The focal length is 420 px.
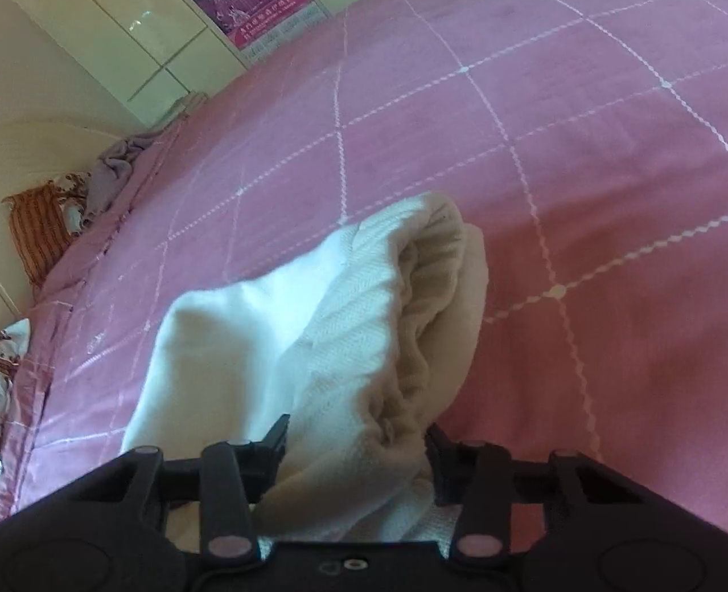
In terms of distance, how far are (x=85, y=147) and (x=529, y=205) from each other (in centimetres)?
167.5

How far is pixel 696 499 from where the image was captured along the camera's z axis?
11.5 centimetres

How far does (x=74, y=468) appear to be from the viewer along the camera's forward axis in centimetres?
40.7

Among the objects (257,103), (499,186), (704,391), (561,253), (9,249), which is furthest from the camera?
(9,249)

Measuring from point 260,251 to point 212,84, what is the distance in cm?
161.1

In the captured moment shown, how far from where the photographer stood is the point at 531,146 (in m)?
0.290

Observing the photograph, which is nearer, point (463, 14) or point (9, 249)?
point (463, 14)

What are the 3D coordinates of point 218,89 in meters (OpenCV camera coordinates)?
(-0.635, -0.924, 1.655)

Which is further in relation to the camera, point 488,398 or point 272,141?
point 272,141

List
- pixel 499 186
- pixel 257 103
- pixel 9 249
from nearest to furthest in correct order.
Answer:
pixel 499 186 → pixel 257 103 → pixel 9 249

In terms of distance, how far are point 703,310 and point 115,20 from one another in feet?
6.798

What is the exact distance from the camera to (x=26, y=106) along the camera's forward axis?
3.670ft

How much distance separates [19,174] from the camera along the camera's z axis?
40.40 inches

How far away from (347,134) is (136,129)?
1.723 metres

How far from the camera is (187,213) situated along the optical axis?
1.967 feet

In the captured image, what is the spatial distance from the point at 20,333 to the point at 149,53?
4.544 ft

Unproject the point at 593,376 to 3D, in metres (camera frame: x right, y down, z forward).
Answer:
(0.107, 0.036, 0.175)

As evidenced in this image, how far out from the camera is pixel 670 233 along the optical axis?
18.7cm

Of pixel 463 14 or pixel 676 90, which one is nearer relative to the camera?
pixel 676 90

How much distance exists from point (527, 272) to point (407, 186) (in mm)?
149

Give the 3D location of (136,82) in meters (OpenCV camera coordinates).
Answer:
(-1.028, -0.998, 1.568)

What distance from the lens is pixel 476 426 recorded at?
191 millimetres

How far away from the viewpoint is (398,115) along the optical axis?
0.413 metres
